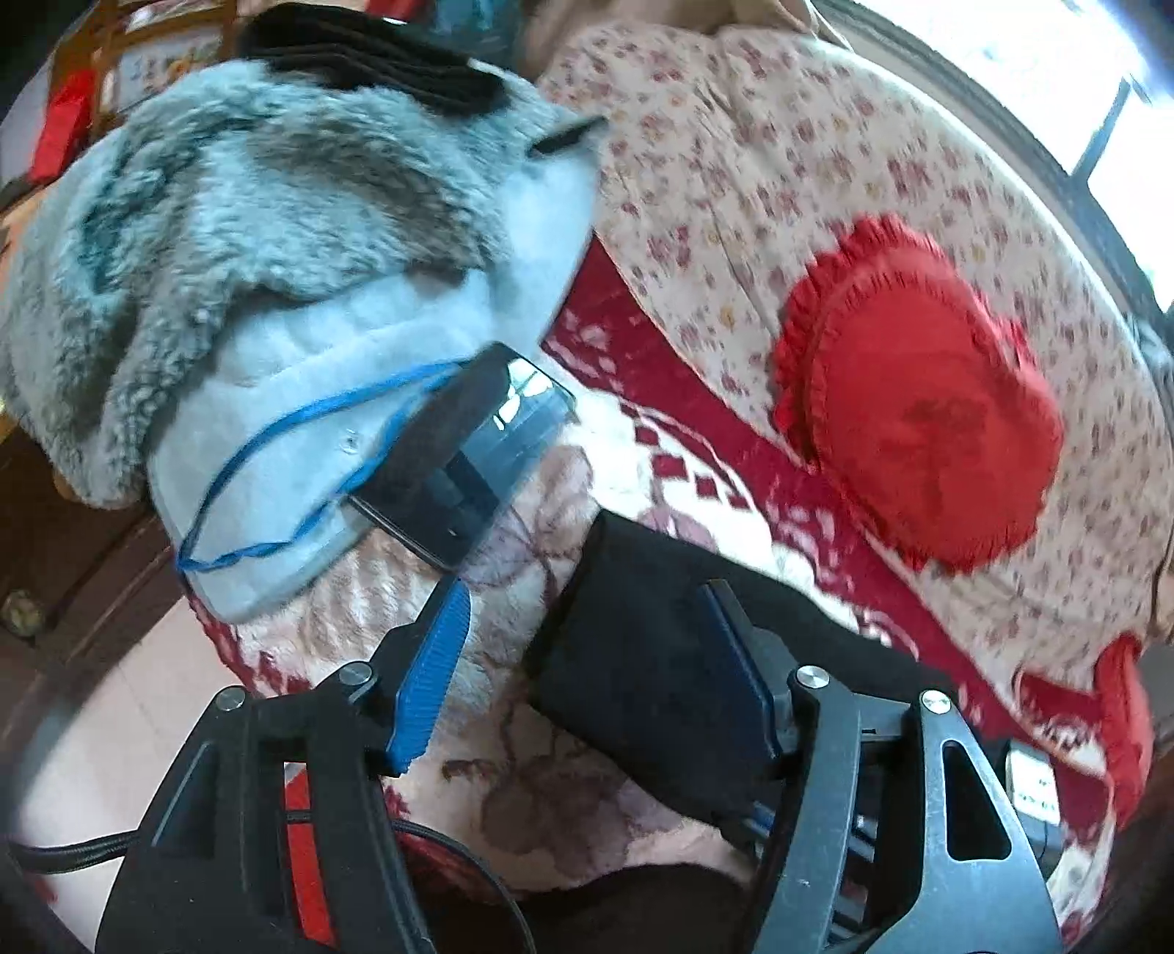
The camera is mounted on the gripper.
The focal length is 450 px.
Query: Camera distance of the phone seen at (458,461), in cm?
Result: Looks like 25.1 cm.
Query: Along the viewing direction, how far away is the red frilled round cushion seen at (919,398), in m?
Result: 0.358 m, roughly.
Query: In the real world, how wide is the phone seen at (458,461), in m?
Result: The phone seen at (458,461): about 0.075 m.
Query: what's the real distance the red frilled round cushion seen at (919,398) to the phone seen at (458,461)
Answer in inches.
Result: I get 16.9 in.
